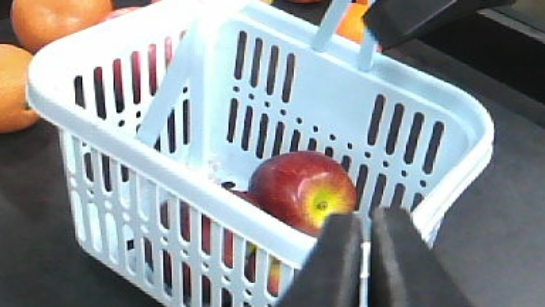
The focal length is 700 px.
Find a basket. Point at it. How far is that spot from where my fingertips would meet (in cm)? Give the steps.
Where the fingertips would meet: pixel (370, 259), depth ≈ 12.0 cm
Basket: pixel (166, 98), depth ≈ 36.8 cm
Ahead = object depth − fingertip depth = 36.8 − 12.0 = 24.8 cm
Right of the fingertips ≈ -10.6 cm
Down from the fingertips ≈ -2.2 cm
Total distance = √(ahead² + right² + down²) = √(24.8² + (-10.6)² + (-2.2)²) = 27.1 cm
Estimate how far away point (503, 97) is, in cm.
79.2
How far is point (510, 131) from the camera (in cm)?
73.4
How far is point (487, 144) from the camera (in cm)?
44.1
